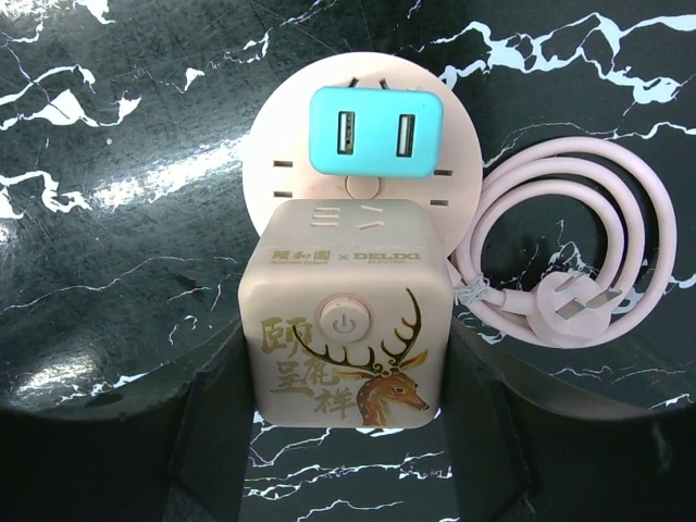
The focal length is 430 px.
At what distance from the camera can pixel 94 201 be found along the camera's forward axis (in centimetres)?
20.9

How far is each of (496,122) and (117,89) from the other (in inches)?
6.84

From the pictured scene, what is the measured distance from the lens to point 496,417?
8.3 cm

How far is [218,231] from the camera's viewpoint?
215 mm

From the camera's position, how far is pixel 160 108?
19.4 centimetres

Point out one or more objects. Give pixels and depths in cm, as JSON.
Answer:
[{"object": "plug", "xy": [375, 133], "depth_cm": 12.7}, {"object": "pink socket cube", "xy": [343, 327], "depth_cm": 11.0}]

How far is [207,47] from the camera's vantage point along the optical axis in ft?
0.607

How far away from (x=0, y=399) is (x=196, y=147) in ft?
0.651

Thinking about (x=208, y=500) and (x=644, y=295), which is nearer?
(x=208, y=500)

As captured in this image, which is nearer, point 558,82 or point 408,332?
point 408,332

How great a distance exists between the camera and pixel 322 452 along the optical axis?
0.871 ft

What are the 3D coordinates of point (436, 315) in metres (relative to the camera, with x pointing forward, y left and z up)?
(0.111, -0.022, -0.013)

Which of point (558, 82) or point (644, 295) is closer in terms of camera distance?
point (558, 82)

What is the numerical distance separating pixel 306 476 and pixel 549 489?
240mm

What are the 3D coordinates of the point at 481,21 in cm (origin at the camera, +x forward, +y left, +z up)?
(18.2, -5.6, 10.6)

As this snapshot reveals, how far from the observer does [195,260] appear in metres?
0.220

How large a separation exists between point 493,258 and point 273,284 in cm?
14.6

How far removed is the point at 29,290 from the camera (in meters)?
0.226
